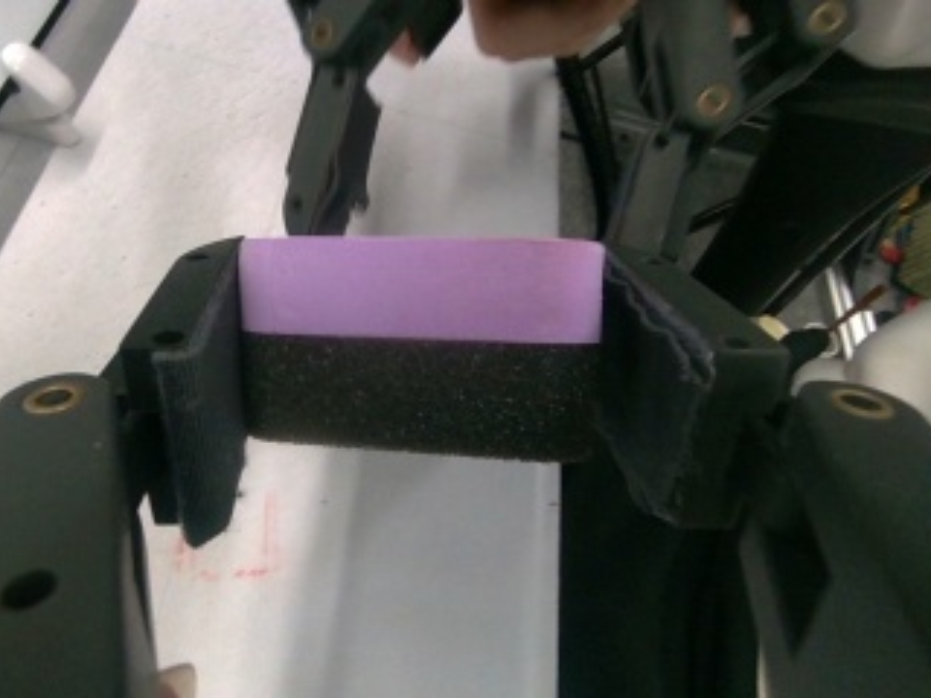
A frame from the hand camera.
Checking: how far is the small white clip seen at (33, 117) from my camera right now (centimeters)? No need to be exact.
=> Approx. 21 centimeters
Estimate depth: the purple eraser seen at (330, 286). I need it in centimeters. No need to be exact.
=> Approx. 10 centimeters
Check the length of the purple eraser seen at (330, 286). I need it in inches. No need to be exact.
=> Approx. 2 inches
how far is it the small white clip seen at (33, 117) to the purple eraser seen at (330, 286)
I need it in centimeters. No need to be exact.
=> Approx. 17 centimeters
